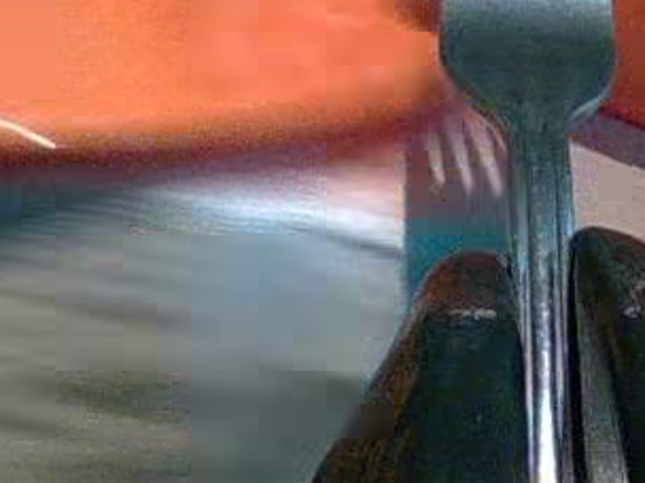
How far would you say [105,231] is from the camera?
0.151 m

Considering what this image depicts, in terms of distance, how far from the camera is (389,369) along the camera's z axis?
2.97 inches

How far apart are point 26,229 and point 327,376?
0.058 metres

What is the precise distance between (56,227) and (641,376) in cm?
10.9

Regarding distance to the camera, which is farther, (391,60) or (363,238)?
(391,60)

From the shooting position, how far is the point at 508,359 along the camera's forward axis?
7.3cm

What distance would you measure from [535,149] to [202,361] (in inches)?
3.15

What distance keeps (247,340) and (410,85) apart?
6.4 centimetres

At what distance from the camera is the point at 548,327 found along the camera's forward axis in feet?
0.275

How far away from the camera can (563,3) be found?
0.393 ft

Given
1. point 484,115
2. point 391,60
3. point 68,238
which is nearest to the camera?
point 484,115

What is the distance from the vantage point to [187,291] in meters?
0.155

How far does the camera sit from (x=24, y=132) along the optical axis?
0.463 feet

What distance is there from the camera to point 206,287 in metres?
0.155

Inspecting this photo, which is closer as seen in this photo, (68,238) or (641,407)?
(641,407)

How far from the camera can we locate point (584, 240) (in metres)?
0.090

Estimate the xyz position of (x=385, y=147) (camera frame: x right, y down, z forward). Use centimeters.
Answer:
(1.2, -1.8, 16.7)

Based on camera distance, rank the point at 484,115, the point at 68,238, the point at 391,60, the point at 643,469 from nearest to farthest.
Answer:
the point at 643,469 → the point at 484,115 → the point at 68,238 → the point at 391,60

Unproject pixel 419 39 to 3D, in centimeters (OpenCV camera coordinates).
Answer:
(2.4, -5.0, 21.2)

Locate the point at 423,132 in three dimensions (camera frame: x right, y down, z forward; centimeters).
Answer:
(2.0, -2.2, 17.3)

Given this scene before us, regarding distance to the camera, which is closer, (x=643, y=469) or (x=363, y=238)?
(x=643, y=469)

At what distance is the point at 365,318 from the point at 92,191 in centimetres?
5.1

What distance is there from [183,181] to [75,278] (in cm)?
2.5
